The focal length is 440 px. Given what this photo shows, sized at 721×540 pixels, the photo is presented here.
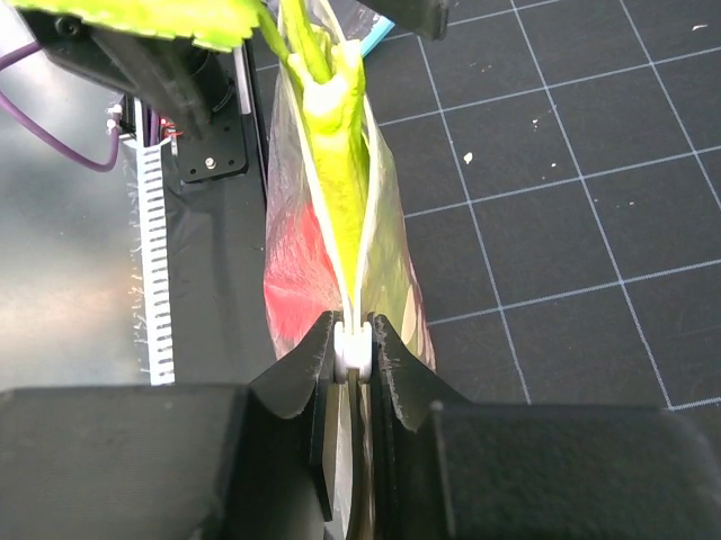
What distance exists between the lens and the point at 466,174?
42.1cm

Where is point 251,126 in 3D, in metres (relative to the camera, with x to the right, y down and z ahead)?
(-0.114, -0.148, 0.454)

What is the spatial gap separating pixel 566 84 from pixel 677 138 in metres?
0.115

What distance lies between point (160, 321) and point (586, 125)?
1.464ft

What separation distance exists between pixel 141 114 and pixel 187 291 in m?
0.216

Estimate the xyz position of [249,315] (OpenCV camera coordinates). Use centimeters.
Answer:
(-10.2, 4.2, 40.1)

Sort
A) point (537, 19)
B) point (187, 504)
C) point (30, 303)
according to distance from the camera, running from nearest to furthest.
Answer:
1. point (187, 504)
2. point (30, 303)
3. point (537, 19)

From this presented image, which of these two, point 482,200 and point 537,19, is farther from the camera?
point 537,19

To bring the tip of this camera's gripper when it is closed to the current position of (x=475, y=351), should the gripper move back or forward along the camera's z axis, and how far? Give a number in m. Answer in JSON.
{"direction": "forward", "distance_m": 0.228}

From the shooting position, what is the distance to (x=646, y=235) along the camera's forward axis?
389 mm

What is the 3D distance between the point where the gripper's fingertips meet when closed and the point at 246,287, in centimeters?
28.0

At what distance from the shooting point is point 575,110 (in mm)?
429

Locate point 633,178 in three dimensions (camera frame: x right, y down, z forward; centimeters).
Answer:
(25.1, -8.5, 40.5)

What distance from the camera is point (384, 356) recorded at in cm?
10.0

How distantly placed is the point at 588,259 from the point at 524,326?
85 millimetres

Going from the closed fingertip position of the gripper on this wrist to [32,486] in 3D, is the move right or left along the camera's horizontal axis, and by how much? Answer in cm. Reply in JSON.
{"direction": "left", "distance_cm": 2.0}

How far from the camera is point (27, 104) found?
494mm

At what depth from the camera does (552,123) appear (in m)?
0.427

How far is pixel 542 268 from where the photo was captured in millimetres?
390

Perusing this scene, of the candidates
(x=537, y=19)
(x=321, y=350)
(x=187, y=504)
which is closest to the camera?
(x=187, y=504)

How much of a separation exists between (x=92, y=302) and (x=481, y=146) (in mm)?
404

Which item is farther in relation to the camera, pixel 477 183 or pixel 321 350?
pixel 477 183

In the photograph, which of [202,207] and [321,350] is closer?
[321,350]

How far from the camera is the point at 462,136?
43.3 cm

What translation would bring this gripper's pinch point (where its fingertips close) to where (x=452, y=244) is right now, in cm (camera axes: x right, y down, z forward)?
(8.5, -4.1, 25.5)

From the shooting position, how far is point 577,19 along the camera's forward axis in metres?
0.457
